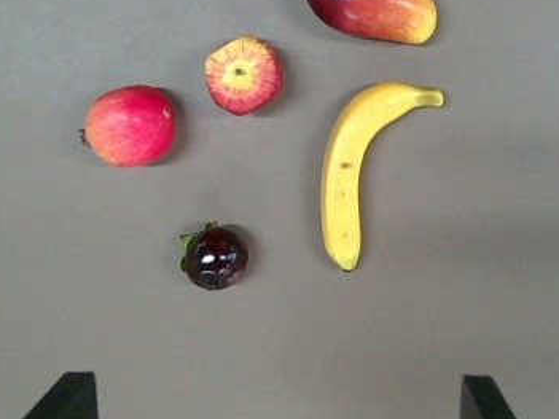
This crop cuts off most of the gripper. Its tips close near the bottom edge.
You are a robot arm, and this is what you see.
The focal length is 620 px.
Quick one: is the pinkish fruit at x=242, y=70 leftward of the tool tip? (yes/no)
yes
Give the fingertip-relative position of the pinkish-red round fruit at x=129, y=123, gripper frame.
15 centimeters left, 7 centimeters up, 38 centimeters forward
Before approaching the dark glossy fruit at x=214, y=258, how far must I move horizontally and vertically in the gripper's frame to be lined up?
9 centimeters left, 5 centimeters down
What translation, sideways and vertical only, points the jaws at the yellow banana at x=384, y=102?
7 centimeters right, 9 centimeters up
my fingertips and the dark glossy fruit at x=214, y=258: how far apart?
42 centimeters
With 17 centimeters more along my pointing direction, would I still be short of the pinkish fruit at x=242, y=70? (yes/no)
yes
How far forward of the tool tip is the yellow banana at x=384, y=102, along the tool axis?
41 centimeters
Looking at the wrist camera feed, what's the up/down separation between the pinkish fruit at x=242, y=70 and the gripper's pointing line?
12 centimeters up
